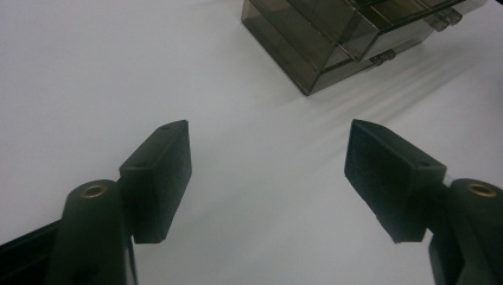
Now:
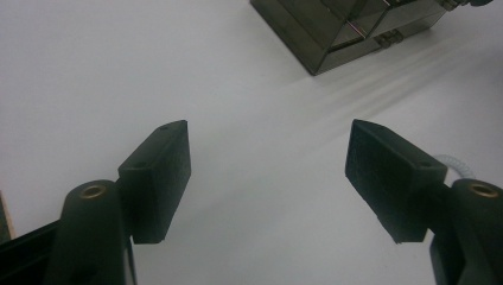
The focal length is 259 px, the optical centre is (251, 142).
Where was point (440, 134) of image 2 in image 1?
[436, 152]
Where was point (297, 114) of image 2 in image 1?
[291, 136]
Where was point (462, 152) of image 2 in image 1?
[458, 169]
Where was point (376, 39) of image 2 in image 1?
[369, 57]
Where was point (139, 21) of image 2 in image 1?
[131, 45]
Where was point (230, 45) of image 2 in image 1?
[223, 67]
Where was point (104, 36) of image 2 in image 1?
[96, 61]
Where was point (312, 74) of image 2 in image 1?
[306, 94]
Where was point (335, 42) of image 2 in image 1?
[327, 63]
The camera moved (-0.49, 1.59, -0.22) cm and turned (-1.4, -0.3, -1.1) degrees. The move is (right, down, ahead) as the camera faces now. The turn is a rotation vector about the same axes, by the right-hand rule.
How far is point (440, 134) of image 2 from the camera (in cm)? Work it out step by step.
In image 1: (436, 152)
Lens distortion: small
With the camera's turn undone = (436, 152) rotated by (1.4, 0.3, 1.1) degrees = (438, 149)
Disparity in y = 149 - 134 = 15 px
Pixels from centre = 149 - 142 = 7 px
Depth = (focal length * move down - pixels from centre * move ahead) / disparity = (259 * 1.59 - 7 * (-0.22)) / 15 = (411.81 - (-1.54)) / 15 = 413.35 / 15 = 27.6 cm
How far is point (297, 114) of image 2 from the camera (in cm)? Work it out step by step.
In image 1: (291, 136)
Lens distortion: small
With the camera's turn undone = (291, 136) rotated by (1.4, 0.3, 1.1) degrees = (293, 130)
Disparity in y = 130 - 114 = 16 px
Pixels from centre = 130 - 142 = -12 px
Depth = (focal length * move down - pixels from centre * move ahead) / disparity = (259 * 1.59 - (-12) * (-0.22)) / 16 = (411.81 - 2.64) / 16 = 409.17 / 16 = 25.6 cm
